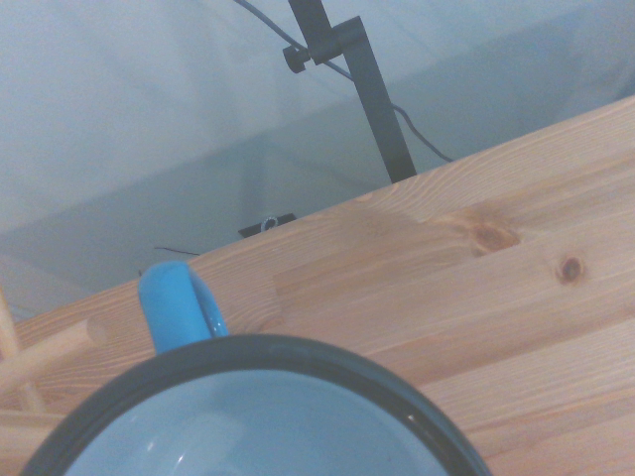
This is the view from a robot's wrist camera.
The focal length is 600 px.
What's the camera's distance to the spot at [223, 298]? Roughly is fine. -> ~52 centimeters
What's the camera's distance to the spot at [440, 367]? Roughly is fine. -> ~45 centimeters
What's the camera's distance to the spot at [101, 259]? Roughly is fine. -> ~114 centimeters
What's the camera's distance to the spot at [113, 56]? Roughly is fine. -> ~69 centimeters
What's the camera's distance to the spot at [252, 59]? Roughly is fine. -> ~75 centimeters
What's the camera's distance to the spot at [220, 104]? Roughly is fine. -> ~81 centimeters
